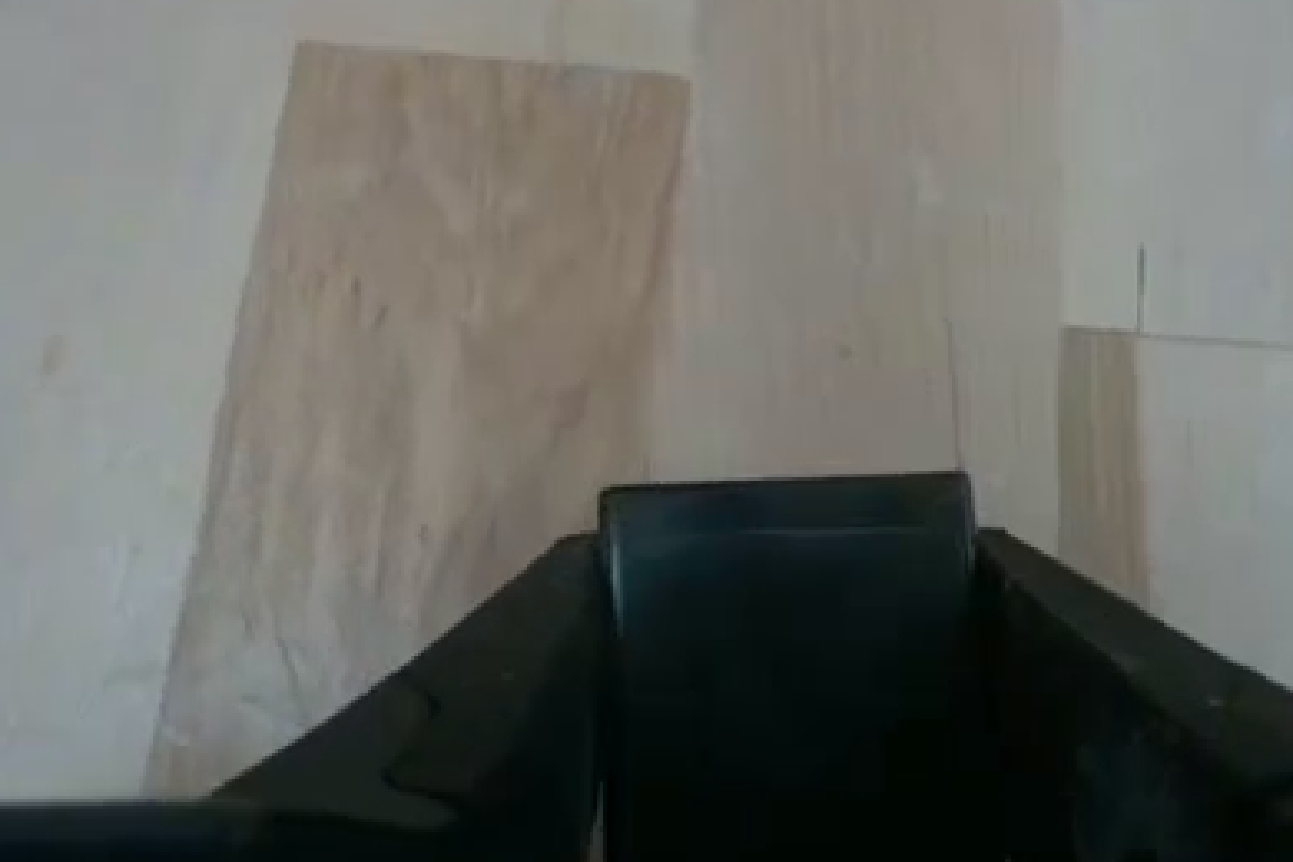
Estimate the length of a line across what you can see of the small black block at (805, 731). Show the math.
Actual size: about 3.2 cm
Opposite edges: (606, 736), (987, 727)
Apparent size = sqrt((987 - 606)^2 + (736 - 727)^2) = 381 px
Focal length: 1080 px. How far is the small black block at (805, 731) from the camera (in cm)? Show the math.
Depth = focal length * actual size / apparent size = 1080 * 3.2 / 381 = 9.1 cm
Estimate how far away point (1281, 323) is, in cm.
11.4
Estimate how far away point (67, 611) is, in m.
0.10
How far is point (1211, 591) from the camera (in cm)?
10.7
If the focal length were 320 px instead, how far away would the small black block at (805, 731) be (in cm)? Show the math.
Depth = focal length * actual size / apparent size = 320 * 3.2 / 381 = 2.7 cm
